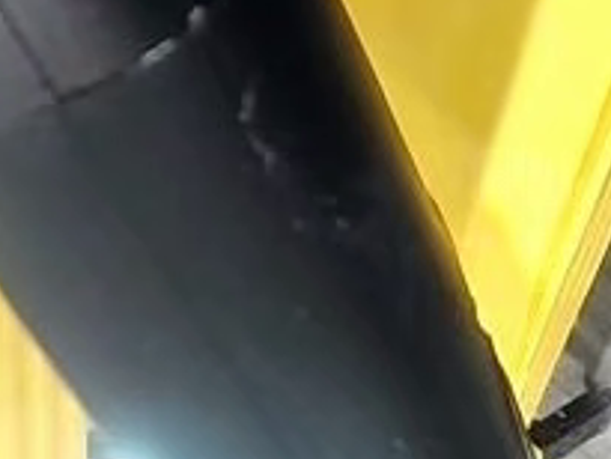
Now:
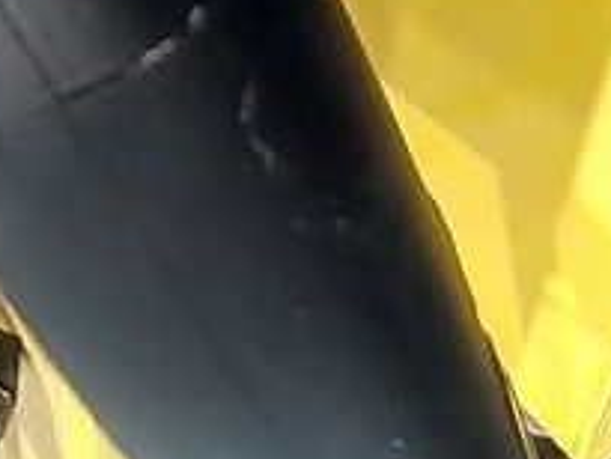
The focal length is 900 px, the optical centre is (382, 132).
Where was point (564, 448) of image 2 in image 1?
out of view
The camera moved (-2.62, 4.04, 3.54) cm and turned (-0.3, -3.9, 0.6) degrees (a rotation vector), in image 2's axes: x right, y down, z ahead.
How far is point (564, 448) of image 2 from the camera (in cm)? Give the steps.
In image 1: out of view, so can't triangulate
Depth ≈ 60.8 cm
